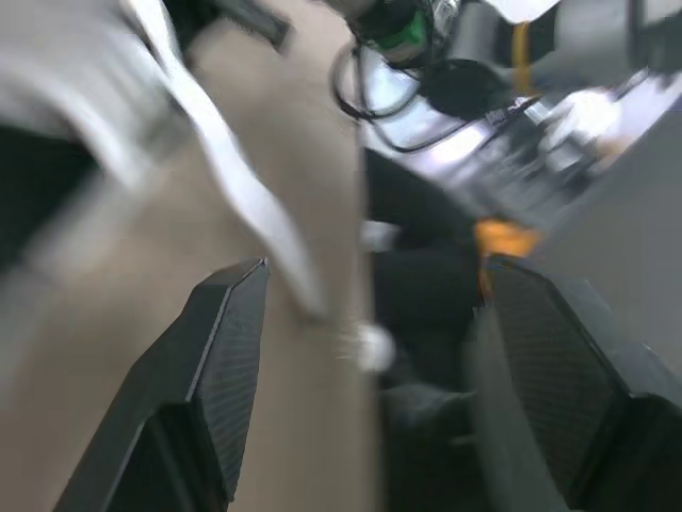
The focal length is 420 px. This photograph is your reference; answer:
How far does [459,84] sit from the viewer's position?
32.1 cm

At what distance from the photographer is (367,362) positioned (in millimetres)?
200

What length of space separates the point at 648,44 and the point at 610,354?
28.6cm

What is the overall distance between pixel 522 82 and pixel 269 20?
205mm

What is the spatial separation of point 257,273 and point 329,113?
293 mm

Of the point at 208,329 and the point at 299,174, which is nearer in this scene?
the point at 208,329

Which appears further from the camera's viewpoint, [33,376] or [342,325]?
[342,325]

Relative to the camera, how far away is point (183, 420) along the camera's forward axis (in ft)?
0.191

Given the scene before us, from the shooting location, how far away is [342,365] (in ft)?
0.622

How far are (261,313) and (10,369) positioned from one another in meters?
0.081

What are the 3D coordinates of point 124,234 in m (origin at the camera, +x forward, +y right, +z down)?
(0.166, -0.088, -0.008)

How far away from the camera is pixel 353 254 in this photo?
24.8 cm

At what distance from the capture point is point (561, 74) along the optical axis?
0.293 metres

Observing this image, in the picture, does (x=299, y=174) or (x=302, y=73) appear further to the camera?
(x=302, y=73)

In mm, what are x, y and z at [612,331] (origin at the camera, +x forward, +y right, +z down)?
(67, 43, 12)

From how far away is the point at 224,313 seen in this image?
0.071 m

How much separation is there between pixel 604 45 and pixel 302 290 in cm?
25.4

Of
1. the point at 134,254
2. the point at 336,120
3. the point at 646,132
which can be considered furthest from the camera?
the point at 336,120

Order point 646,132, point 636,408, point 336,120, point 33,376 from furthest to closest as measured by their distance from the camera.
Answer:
point 336,120
point 646,132
point 33,376
point 636,408

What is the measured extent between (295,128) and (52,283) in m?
0.207

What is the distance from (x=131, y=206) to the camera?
0.575 ft

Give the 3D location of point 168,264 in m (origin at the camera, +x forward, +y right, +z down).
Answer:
(0.171, -0.072, 0.004)

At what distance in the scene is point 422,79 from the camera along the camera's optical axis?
12.93 inches
